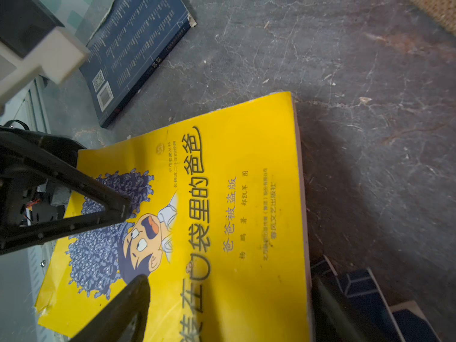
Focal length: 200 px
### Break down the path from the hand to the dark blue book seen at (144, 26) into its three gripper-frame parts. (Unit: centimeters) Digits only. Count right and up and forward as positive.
[-11.8, 13.3, 26.0]

